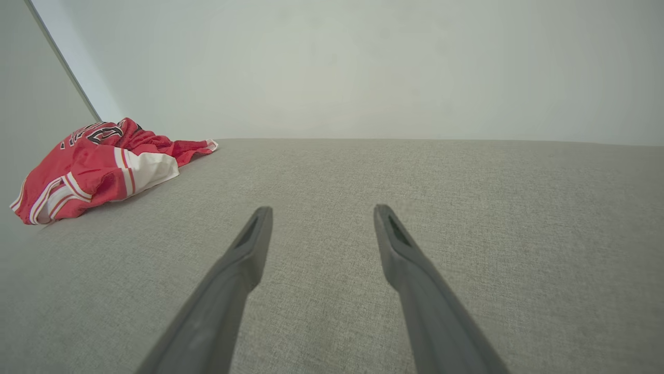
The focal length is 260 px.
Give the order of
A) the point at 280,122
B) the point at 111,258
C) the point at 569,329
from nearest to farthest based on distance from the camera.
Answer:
1. the point at 569,329
2. the point at 111,258
3. the point at 280,122

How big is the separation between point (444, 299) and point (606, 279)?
0.167 meters

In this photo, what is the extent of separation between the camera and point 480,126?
0.494 metres

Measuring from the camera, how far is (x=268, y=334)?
0.169 meters

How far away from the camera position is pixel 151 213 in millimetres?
318

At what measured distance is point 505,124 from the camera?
47.5 cm

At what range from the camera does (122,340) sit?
189 mm

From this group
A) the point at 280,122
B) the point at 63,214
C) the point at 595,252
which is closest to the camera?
the point at 595,252

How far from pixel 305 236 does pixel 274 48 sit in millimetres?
523

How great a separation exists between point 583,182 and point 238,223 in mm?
336

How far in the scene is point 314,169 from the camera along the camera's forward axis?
1.095ft

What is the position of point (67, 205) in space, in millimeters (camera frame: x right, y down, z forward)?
(-381, -4, 348)

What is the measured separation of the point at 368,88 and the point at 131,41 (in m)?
0.719

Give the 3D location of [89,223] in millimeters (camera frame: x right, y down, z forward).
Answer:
(-334, 19, 337)

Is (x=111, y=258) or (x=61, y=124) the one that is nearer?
(x=111, y=258)

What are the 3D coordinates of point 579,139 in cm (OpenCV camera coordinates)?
(44.0, -12.4, 43.8)

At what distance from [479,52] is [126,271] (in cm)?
59.3

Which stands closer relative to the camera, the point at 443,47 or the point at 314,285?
the point at 314,285

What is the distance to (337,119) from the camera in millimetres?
602

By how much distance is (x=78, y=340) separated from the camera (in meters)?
0.197

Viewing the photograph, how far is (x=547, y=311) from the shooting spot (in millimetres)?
145

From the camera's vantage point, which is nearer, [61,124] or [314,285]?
[314,285]

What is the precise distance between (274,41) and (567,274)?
2.105 ft
